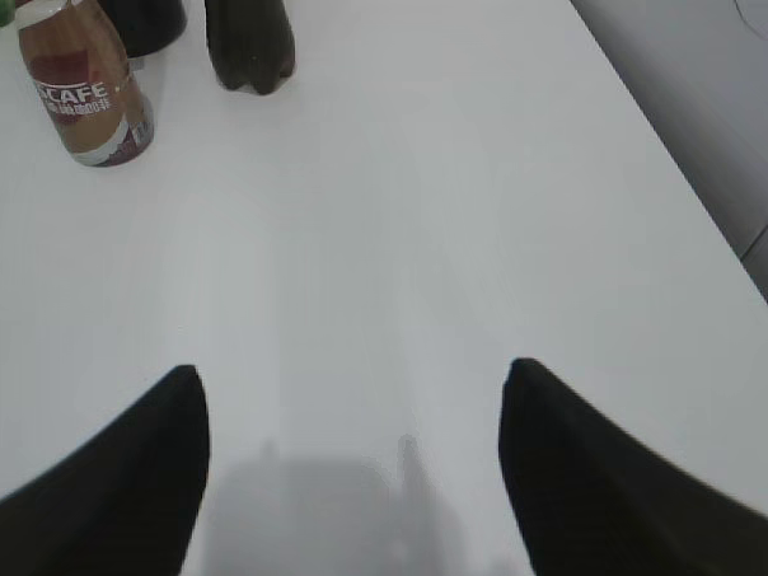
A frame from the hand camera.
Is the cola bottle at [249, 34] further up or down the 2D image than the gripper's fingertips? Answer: Up.
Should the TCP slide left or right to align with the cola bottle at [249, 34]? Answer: Left.
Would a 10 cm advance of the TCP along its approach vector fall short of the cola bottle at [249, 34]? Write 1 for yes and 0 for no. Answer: 1
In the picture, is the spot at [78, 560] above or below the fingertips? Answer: Below.
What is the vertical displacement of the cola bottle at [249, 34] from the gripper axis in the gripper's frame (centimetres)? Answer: Up 5.2 cm.
